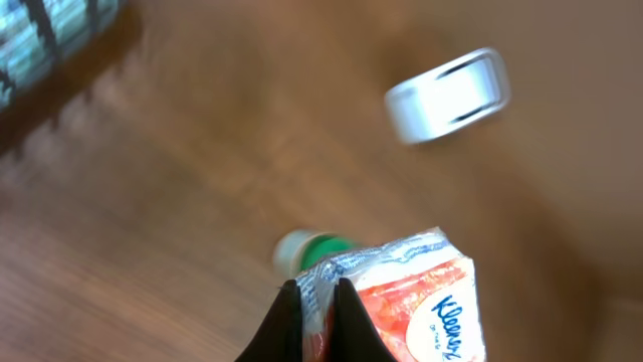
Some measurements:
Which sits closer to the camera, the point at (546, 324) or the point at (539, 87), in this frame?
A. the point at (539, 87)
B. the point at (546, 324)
A
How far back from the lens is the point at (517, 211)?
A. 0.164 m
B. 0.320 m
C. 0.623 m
C
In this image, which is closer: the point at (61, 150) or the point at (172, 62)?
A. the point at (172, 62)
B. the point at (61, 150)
B
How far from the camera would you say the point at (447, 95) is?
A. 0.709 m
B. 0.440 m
B
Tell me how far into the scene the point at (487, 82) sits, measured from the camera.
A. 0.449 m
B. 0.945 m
A
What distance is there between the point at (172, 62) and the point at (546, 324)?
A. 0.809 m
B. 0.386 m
A
